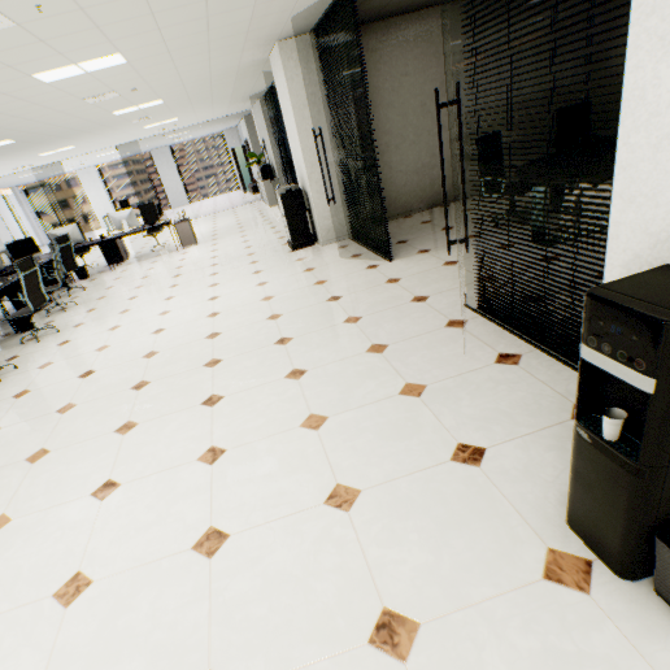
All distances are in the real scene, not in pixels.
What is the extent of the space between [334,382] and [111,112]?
787 cm

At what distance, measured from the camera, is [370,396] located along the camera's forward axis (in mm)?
3053

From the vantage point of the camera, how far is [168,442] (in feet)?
9.99

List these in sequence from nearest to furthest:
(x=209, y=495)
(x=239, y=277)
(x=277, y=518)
(x=277, y=518)
(x=209, y=495)
(x=239, y=277)

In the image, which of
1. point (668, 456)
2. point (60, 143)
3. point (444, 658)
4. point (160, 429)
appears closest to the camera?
point (668, 456)

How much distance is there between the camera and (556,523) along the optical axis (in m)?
1.88

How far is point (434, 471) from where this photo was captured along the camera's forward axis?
2.28 m

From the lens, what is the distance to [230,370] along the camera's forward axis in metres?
3.90

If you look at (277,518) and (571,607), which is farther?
(277,518)

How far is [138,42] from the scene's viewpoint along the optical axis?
4494mm

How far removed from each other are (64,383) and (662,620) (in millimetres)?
5196

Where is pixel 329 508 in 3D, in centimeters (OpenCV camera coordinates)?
(-4, 94, 219)

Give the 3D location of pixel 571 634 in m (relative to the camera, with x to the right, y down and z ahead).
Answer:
(0.84, 1.08, 1.47)

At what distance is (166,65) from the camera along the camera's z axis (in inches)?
228

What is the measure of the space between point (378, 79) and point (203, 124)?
10.7m

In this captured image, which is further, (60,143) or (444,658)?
(60,143)

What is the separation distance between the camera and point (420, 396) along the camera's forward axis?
293 cm

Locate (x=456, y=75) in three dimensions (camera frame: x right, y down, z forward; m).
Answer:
(2.02, -4.36, 7.54)

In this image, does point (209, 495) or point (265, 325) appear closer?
point (209, 495)

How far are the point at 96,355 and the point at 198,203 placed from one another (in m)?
19.6

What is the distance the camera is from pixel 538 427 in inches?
96.0

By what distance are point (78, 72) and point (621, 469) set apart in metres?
6.34

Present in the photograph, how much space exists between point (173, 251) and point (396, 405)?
947 cm
